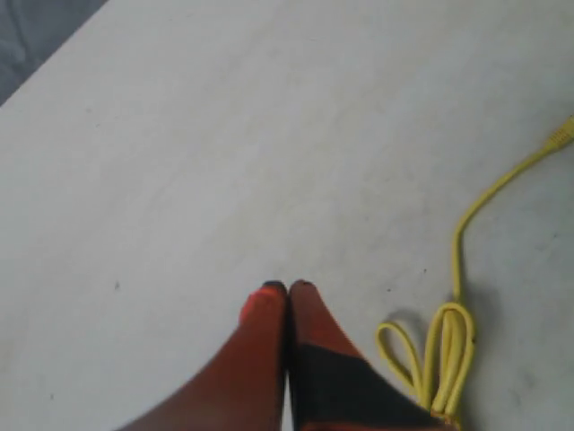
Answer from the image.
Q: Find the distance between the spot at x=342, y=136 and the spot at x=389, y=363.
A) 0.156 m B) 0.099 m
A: A
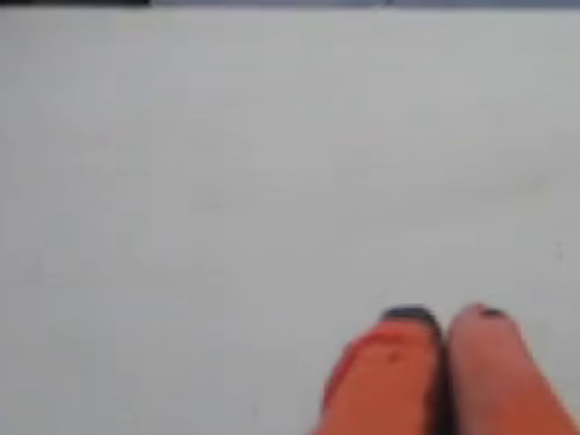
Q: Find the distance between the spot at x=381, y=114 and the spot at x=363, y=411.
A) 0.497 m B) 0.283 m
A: A
